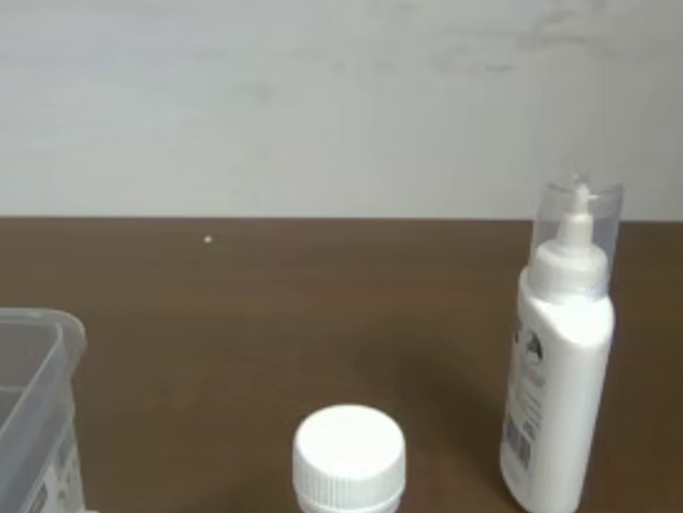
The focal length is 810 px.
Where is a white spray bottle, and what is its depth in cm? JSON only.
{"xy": [564, 301], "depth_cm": 29.5}
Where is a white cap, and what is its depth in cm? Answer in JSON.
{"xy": [346, 439], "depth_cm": 21.3}
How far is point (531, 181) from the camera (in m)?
0.600
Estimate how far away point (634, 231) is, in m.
0.594
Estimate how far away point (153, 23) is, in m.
0.568
